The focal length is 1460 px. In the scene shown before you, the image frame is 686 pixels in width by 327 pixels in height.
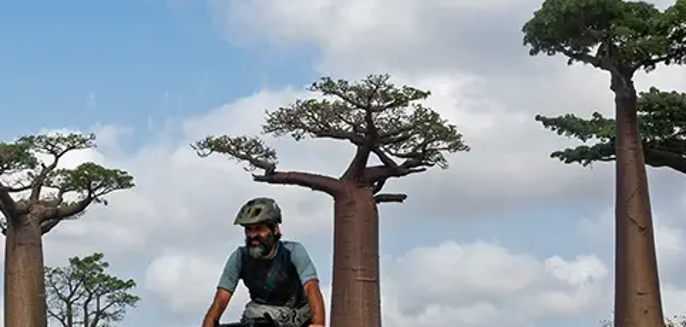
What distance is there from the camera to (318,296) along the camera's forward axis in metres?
8.21

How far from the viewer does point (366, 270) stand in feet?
131

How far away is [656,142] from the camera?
3816 cm

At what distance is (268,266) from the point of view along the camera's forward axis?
8398 millimetres

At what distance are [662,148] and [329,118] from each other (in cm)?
867

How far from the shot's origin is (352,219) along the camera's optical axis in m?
40.1

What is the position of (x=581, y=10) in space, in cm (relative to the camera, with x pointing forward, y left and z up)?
(2867, -458, 293)

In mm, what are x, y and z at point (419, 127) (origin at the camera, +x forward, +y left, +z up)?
(39230, -2018, 956)

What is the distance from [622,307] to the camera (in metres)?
28.5

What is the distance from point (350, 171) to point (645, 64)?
13386 millimetres

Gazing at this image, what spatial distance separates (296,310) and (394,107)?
30.7m

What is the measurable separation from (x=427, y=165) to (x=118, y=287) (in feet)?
55.3

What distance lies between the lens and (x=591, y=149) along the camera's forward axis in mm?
37253

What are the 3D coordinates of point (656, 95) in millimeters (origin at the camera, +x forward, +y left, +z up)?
(37467, -7888, 1680)

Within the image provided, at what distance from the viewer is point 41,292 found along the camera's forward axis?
154ft

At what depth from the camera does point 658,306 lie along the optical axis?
28603 millimetres
